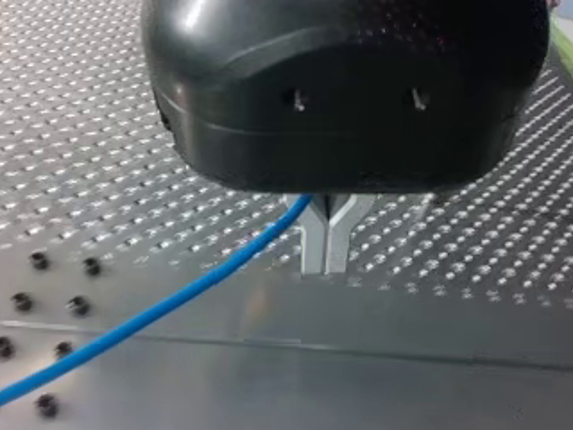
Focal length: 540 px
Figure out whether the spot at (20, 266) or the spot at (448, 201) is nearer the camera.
The spot at (20, 266).
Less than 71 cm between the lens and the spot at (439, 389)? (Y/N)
Y.
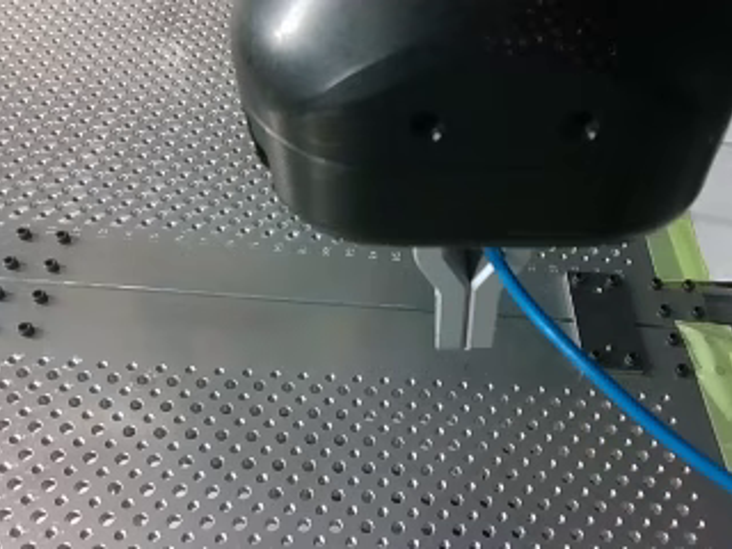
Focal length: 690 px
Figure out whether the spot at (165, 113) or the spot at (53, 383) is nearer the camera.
The spot at (53, 383).
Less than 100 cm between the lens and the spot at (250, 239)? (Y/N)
Y.
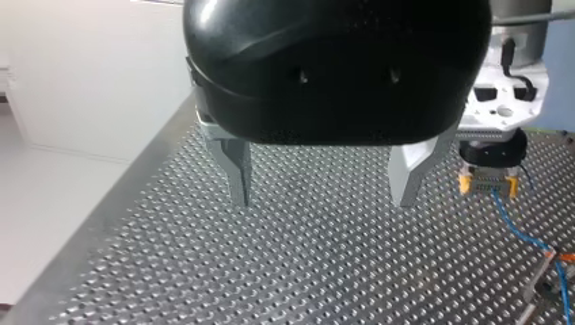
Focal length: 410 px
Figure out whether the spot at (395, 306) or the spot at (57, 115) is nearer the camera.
The spot at (395, 306).
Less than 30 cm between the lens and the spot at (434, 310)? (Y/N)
N.
